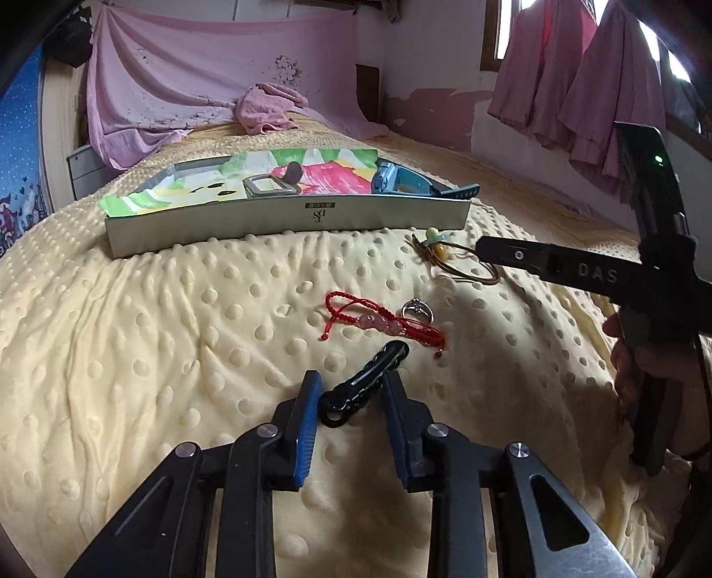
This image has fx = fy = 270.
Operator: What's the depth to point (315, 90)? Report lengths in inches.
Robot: About 50.5in.
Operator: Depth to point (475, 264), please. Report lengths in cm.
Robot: About 20.7cm.
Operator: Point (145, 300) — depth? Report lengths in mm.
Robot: About 131mm.
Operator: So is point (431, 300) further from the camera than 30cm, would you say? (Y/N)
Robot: N.
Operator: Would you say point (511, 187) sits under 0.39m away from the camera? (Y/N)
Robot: N.
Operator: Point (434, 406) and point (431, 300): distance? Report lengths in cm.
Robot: About 7.6cm.
